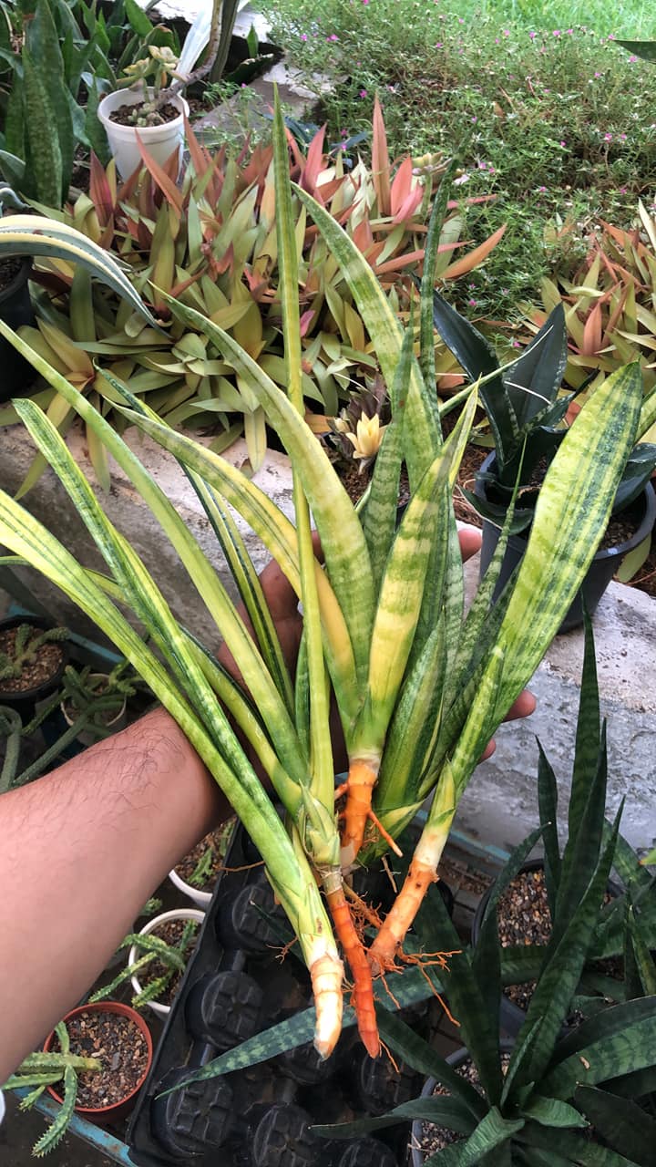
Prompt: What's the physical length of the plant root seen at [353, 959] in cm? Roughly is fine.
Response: 10 cm.

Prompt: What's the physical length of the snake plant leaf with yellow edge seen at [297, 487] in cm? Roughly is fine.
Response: 41 cm.

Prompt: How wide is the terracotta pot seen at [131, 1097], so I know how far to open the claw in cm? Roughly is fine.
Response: 9 cm.

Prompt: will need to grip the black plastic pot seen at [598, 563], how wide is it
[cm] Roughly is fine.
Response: 13 cm.

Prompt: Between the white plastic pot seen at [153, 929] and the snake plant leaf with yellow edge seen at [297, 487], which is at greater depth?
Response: The white plastic pot.

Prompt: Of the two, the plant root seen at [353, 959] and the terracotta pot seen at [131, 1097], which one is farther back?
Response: The terracotta pot.

